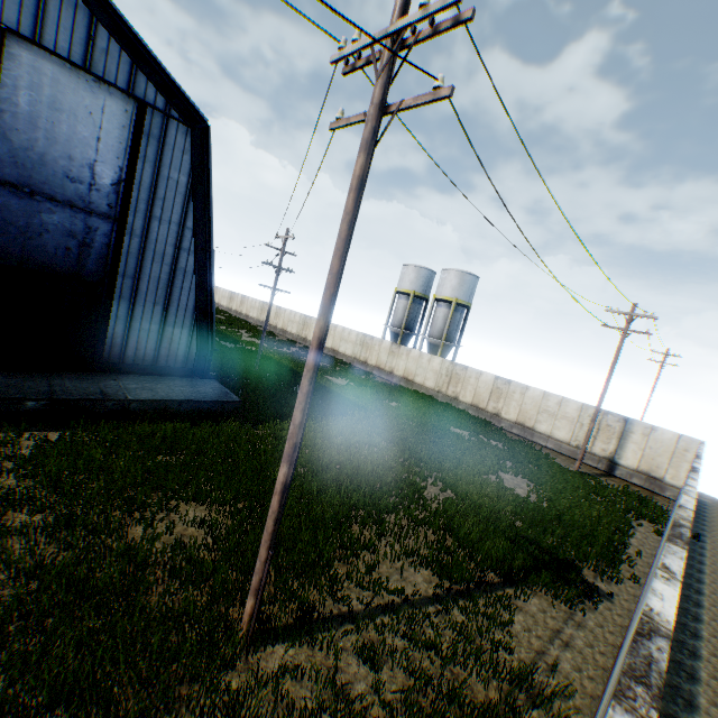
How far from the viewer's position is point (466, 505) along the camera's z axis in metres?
12.5

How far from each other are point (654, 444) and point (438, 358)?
1559 centimetres

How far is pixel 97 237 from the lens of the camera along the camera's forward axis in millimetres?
13664

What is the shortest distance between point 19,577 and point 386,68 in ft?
31.7

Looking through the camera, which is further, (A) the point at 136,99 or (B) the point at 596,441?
(B) the point at 596,441

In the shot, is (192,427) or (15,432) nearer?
(15,432)

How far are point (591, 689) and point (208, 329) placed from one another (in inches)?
692

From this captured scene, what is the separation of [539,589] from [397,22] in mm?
12101

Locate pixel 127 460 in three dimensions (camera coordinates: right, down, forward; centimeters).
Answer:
(-610, 267, 945)

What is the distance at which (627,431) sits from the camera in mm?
21750

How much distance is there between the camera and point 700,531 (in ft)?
55.1

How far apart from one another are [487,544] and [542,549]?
2492 millimetres

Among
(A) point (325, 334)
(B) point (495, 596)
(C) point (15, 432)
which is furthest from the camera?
(C) point (15, 432)

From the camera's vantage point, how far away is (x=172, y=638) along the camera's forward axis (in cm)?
551

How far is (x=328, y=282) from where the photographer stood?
205 inches

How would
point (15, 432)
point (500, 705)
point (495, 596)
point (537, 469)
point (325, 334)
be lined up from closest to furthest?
point (325, 334)
point (500, 705)
point (495, 596)
point (15, 432)
point (537, 469)

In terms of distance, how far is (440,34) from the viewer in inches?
177

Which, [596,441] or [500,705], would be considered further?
[596,441]

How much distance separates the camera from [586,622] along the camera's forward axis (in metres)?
8.59

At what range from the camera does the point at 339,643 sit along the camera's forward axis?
6363mm

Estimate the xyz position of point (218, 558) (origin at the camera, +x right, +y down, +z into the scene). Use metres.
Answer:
(-2.87, 4.06, 7.32)

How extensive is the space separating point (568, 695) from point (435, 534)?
14.5 feet

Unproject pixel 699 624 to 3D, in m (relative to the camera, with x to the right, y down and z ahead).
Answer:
(9.17, 7.15, 9.67)
